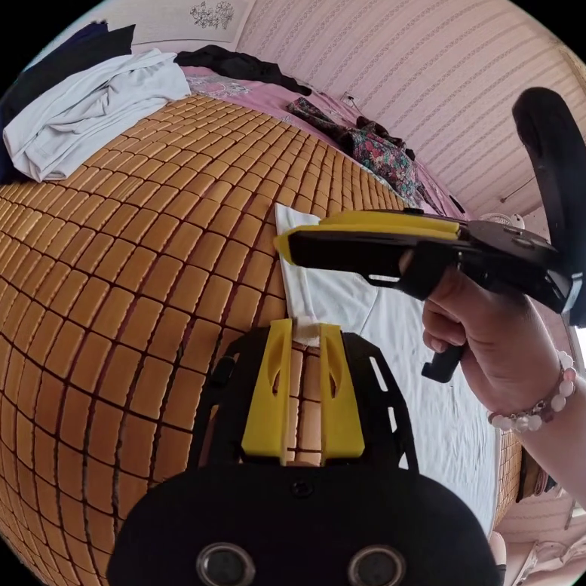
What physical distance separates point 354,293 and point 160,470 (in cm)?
21.4

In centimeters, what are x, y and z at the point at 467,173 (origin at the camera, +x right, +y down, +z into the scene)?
(127.4, -96.0, 112.1)

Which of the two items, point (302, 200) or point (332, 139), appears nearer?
point (302, 200)

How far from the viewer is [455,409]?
0.214 meters

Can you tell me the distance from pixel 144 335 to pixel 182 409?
0.173 feet

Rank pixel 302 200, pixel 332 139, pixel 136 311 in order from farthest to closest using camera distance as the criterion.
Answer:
pixel 332 139 > pixel 302 200 > pixel 136 311

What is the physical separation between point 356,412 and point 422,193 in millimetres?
791

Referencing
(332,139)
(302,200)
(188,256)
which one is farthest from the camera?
(332,139)

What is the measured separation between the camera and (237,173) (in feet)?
0.746

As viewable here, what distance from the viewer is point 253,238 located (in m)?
0.191

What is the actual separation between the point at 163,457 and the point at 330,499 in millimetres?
110

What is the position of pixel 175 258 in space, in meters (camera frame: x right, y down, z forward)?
(-0.092, -0.029, 0.153)

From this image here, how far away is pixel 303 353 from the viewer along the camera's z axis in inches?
6.36

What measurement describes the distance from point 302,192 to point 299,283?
14.3 centimetres

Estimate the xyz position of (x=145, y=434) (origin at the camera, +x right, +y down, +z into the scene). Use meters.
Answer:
(-0.090, 0.079, 0.089)

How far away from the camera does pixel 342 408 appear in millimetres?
67

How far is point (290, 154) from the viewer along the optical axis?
304 mm

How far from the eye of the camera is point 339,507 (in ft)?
0.109

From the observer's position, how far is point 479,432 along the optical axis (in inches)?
8.59

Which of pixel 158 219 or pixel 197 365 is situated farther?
pixel 158 219

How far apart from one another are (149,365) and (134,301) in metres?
0.046

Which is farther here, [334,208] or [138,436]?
[334,208]

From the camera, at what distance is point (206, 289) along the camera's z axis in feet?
0.499
